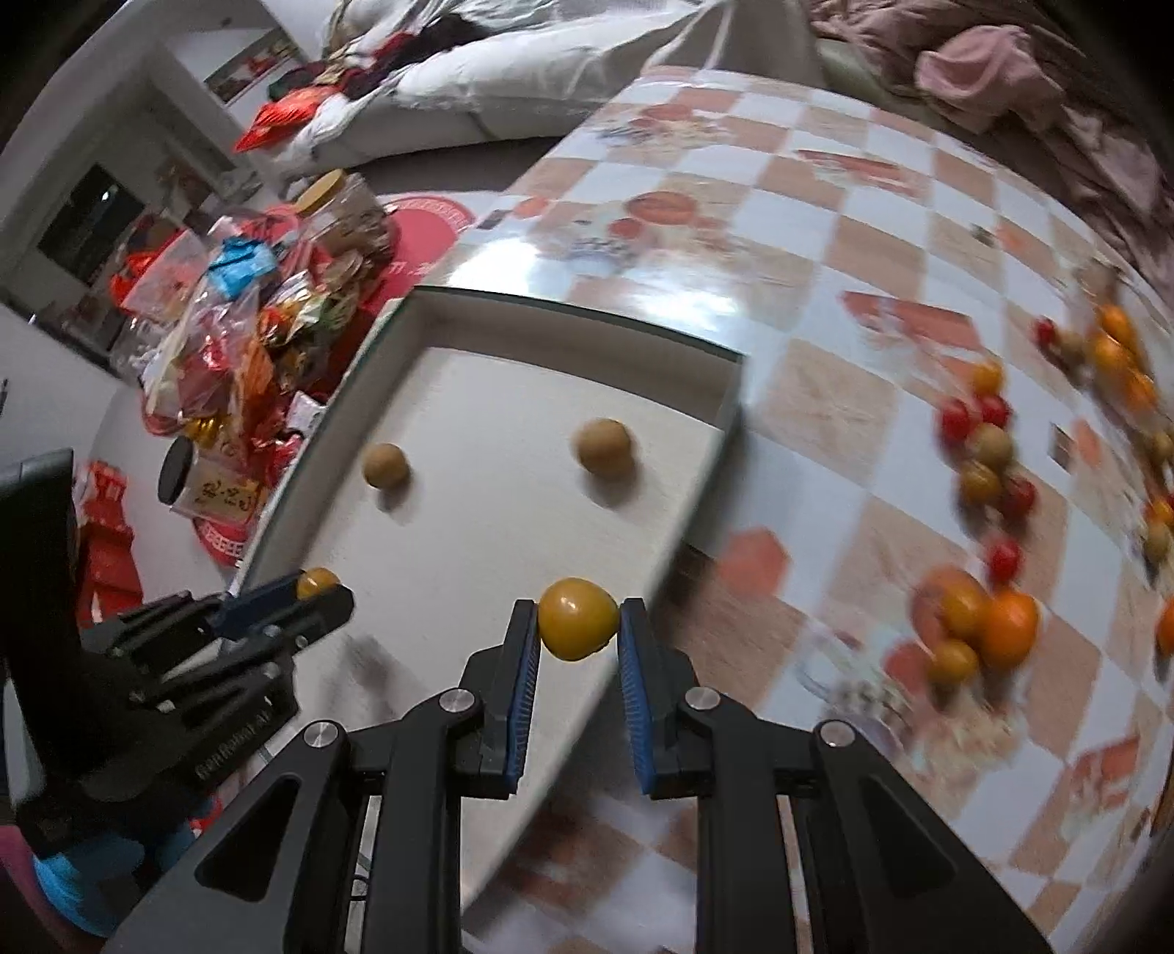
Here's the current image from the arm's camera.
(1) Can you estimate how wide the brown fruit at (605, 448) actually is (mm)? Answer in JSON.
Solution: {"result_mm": 26}
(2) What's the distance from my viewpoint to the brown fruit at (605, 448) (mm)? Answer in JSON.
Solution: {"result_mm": 190}
